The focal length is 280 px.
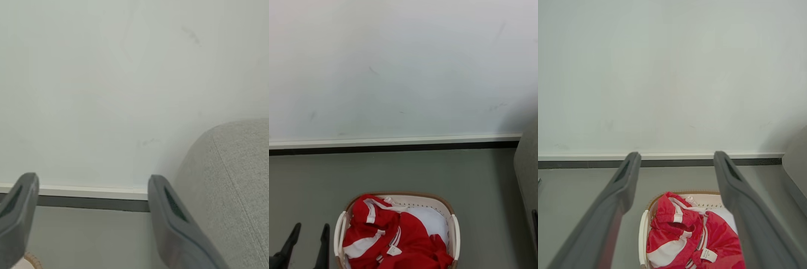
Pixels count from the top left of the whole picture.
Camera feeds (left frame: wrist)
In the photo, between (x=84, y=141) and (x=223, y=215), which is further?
(x=84, y=141)

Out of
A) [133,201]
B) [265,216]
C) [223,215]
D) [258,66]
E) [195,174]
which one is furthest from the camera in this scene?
[133,201]

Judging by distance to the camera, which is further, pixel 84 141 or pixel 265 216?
pixel 84 141

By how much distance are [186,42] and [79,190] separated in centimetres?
40.7

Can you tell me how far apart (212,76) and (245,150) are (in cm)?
22.5

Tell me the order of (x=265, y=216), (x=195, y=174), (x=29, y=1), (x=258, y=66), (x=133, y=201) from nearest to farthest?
(x=265, y=216)
(x=195, y=174)
(x=29, y=1)
(x=258, y=66)
(x=133, y=201)

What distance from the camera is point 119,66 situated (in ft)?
1.792

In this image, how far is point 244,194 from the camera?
1.030 ft

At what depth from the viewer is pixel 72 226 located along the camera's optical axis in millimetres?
667

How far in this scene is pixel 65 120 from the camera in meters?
0.600

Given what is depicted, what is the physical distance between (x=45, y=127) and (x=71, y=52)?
177 millimetres

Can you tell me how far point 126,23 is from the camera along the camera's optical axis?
0.511 m

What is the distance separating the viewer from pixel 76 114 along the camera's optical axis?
23.30 inches

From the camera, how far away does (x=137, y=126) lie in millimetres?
606

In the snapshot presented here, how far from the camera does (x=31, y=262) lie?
40.7cm

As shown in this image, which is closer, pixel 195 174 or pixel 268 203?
pixel 268 203

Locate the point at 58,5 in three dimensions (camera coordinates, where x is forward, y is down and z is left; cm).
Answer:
(49.4, -22.5, 13.4)

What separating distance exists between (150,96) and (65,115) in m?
0.182

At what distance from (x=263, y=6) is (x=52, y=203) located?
618 mm

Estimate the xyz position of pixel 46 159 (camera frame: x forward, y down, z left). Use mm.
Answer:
(650, 61, 214)

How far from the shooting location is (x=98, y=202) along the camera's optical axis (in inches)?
27.98

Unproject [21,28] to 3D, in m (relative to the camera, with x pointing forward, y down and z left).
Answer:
(0.510, -0.197, 0.209)

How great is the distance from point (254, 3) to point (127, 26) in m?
0.210
